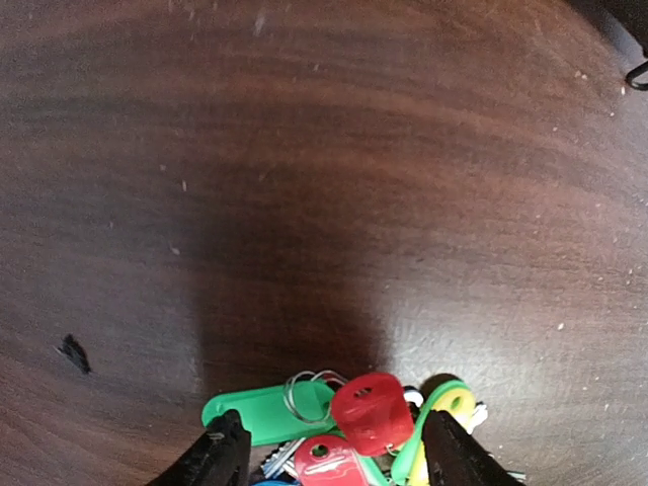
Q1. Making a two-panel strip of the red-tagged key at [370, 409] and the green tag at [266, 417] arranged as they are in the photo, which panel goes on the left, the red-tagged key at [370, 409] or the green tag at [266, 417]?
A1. the green tag

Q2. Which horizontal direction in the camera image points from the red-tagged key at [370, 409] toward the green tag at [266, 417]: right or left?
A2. left

